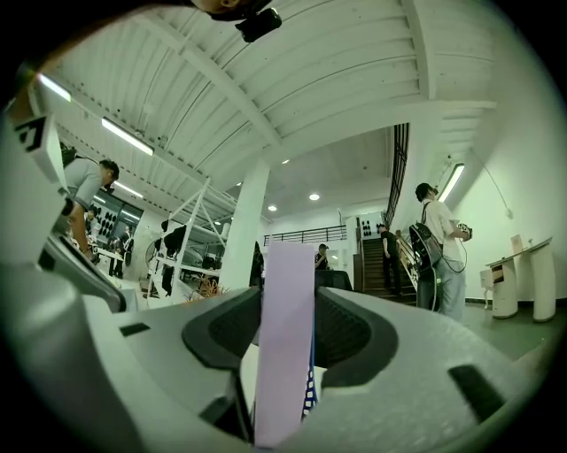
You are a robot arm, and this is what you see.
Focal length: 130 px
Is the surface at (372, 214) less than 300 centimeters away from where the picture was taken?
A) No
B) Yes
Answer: A) No
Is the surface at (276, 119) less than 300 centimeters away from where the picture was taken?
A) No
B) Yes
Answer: B) Yes
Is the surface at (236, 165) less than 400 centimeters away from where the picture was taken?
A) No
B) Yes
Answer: B) Yes
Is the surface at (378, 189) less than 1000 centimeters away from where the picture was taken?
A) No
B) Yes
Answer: B) Yes
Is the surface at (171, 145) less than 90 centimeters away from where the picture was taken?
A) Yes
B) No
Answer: B) No
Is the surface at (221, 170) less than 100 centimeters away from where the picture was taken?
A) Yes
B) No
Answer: B) No
